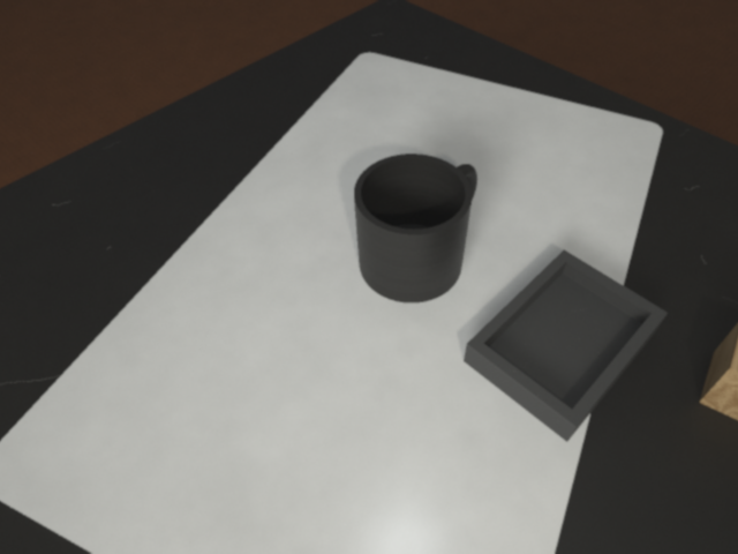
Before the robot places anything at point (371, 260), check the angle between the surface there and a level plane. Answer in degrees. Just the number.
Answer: 90
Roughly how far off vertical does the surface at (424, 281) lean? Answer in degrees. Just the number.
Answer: 0
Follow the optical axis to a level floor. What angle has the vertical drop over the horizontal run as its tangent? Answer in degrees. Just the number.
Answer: 51
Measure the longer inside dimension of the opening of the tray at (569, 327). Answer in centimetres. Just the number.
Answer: 9.8
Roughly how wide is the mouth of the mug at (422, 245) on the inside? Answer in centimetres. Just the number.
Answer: 7.1
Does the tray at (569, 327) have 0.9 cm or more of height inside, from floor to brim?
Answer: Yep
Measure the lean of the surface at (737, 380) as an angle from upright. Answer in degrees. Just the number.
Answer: 0
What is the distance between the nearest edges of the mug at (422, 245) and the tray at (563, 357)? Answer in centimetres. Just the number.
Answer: 4.6
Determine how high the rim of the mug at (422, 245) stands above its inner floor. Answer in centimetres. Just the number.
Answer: 6.8
